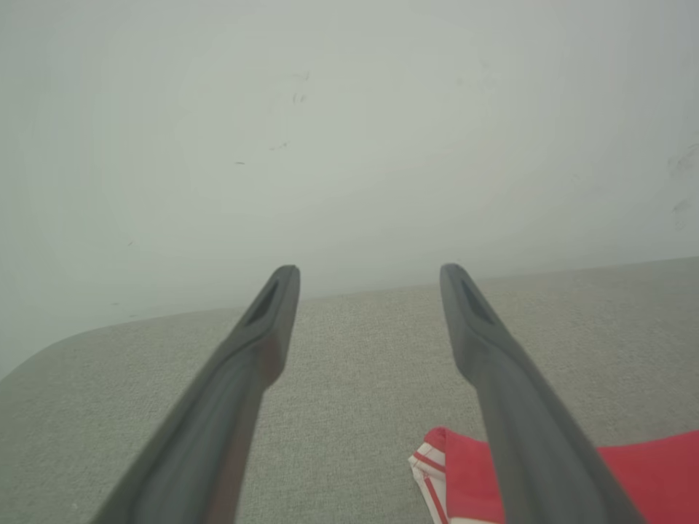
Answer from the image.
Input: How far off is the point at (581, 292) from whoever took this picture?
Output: Approx. 421mm
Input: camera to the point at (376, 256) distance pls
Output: Approx. 658mm
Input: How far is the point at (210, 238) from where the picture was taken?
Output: Approx. 631mm
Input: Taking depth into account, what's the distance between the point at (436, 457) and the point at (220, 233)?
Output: Approx. 514mm
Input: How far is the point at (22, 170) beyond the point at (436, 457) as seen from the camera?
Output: Approx. 343mm
